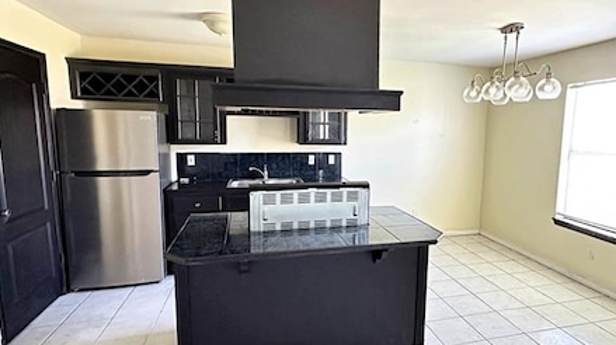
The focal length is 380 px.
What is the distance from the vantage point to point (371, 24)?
2.21 meters

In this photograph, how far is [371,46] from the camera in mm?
2226

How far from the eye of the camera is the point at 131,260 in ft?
12.4

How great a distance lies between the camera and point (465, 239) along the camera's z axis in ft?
16.4

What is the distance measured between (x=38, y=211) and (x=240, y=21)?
2376mm

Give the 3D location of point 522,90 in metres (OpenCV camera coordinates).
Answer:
(1.53, -0.58, 2.49)

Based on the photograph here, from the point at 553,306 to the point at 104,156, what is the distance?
416cm

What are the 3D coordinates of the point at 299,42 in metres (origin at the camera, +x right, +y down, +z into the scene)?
(-0.03, -0.73, 2.17)

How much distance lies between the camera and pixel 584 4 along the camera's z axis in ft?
7.55

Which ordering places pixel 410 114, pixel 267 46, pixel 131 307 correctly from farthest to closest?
pixel 410 114 > pixel 131 307 > pixel 267 46

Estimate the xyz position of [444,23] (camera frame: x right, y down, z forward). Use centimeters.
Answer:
(112, -122, 295)

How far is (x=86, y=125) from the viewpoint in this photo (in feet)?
11.6

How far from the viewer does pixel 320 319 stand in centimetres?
236

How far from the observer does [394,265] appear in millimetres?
2392

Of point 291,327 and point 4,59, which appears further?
point 4,59

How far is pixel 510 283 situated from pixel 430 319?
1189mm

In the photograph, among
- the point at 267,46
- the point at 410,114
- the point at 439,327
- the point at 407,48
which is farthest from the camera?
the point at 410,114

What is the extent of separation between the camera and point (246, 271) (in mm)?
2251

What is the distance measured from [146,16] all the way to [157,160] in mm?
1242

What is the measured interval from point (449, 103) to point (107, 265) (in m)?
4.30

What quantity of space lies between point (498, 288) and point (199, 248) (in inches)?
112

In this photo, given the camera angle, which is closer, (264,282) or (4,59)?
(264,282)
